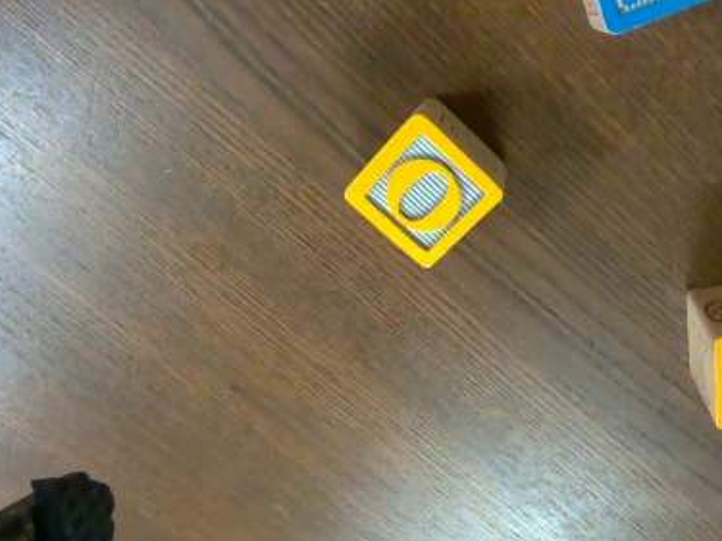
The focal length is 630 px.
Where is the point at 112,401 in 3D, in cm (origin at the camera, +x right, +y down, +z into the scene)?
(-9.6, 5.1, 25.1)

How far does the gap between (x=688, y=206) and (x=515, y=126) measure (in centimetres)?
5.6

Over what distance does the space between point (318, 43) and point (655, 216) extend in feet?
0.360

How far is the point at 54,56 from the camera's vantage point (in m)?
0.201

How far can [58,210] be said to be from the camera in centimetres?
22.2

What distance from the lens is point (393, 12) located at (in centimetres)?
17.3

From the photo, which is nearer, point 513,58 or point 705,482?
point 513,58

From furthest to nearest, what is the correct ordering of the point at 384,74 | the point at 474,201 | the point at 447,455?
the point at 447,455
the point at 384,74
the point at 474,201

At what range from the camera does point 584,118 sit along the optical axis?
17.2 centimetres

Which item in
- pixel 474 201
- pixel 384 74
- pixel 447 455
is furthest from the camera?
pixel 447 455

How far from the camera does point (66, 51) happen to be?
199mm

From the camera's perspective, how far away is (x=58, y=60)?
201mm

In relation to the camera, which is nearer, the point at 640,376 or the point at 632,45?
the point at 632,45

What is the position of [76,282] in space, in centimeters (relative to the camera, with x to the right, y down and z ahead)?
(-10.1, 0.4, 23.3)

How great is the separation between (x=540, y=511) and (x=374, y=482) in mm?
63

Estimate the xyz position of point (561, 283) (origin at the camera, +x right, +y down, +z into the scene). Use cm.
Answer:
(6.3, 0.4, 19.2)

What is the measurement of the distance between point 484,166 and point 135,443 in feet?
0.602

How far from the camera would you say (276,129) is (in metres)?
0.194

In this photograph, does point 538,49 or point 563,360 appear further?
point 563,360

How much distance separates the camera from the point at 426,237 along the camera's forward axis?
16.4 cm

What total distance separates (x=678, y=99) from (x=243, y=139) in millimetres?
127

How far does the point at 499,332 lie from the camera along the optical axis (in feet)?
0.666

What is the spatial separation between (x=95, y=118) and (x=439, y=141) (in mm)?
116
